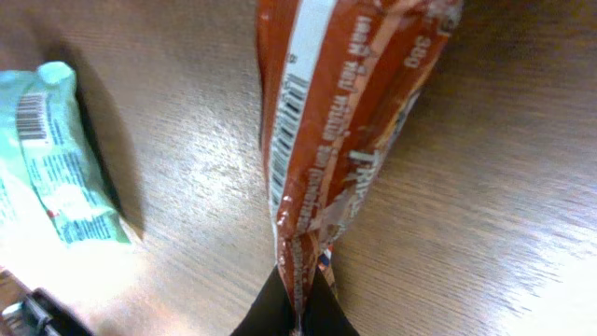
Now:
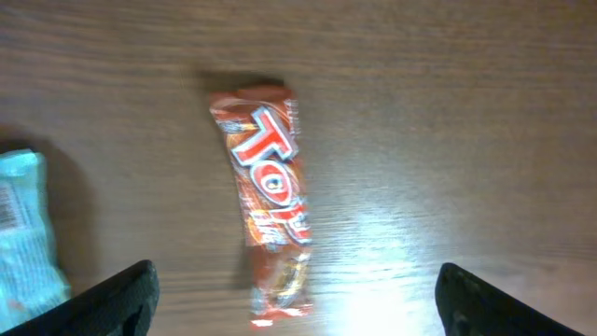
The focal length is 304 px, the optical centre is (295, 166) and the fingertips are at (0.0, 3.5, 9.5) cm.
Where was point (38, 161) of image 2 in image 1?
[69, 74]
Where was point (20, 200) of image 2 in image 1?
[48, 111]
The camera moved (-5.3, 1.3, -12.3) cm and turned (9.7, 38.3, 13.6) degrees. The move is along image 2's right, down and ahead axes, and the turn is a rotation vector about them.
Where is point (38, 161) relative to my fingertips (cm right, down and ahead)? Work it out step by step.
In image 1: (69, 74)
Lens distortion: small
Without the rotation = (69, 74) rotated by (-9.7, -38.3, -13.6) degrees = (-852, 223)
Shift in x = -852 - 38 = -890 px
Pixels from centre = -852 - 295 = -1147 px
Depth = (focal length · move right - pixels from centre · move ahead) / shift = (304 · (-5.3) - (-1147) · (-12.3)) / (-890) = (-1611.2 - 14108.1) / (-890) = -15719.3 / (-890) = 17.7 cm
Right of the camera ≈ -15.2 cm
Down from the camera ≈ -0.3 cm
Offset = (right, down, depth) - fingertips = (-15.2, -0.3, 17.7) - (0.0, 3.5, 9.5) = (-15.2, -3.8, 8.2) cm
Between the fingers? no
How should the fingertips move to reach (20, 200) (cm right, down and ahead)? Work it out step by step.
In image 1: (48, 111)
Lens distortion: small
Without the rotation = (48, 111) rotated by (-9.7, -38.3, -13.6) degrees = (-1095, 375)
Shift in x = -1095 - 20 = -1115 px
Pixels from centre = -1095 - 295 = -1390 px
Depth = (focal length · move right - pixels from centre · move ahead) / shift = (304 · (-5.3) - (-1390) · (-12.3)) / (-1115) = (-1611.2 - 17097) / (-1115) = -18708.2 / (-1115) = 16.8 cm
Right of the camera ≈ -15.5 cm
Down from the camera ≈ 1.9 cm
Offset = (right, down, depth) - fingertips = (-15.5, 1.9, 16.8) - (0.0, 3.5, 9.5) = (-15.5, -1.6, 7.3) cm
Between the fingers? no
